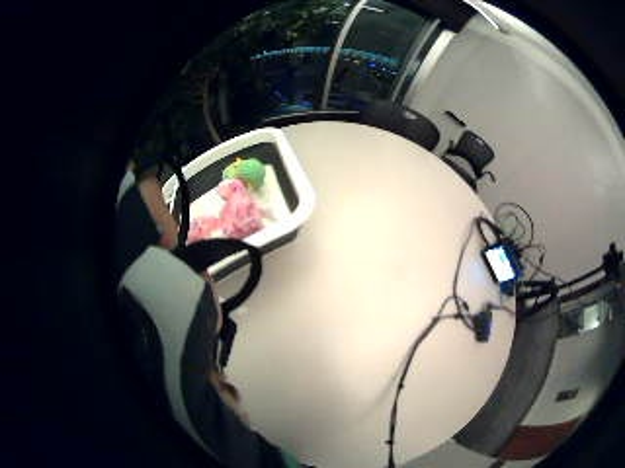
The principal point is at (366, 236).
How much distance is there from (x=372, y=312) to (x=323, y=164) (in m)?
0.394

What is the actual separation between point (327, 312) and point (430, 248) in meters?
0.279

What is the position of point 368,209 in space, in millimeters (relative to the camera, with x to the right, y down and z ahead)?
(4, -63, 380)

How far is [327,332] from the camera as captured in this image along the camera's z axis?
9.39 inches

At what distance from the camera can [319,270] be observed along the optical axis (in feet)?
0.937

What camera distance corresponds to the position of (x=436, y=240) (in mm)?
394

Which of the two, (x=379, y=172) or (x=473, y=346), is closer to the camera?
(x=473, y=346)

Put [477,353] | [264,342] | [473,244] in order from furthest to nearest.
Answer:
[473,244] → [477,353] → [264,342]

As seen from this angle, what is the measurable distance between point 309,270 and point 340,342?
0.143 m

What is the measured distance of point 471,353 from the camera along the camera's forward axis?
0.267 m

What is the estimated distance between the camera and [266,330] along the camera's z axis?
0.681 feet

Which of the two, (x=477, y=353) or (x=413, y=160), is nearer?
(x=477, y=353)

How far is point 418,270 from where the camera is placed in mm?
341

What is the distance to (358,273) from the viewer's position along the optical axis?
301 mm

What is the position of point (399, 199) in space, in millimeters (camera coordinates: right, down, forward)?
(90, -99, 425)

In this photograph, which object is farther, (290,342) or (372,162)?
(372,162)

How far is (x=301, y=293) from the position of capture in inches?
10.18

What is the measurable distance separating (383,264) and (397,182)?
0.865ft

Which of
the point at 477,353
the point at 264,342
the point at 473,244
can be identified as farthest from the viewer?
the point at 473,244

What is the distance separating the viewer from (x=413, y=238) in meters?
0.375

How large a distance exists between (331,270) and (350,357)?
0.549ft

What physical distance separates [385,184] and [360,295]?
309 mm

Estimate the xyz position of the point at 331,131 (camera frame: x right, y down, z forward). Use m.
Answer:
(-0.134, -0.395, 0.513)
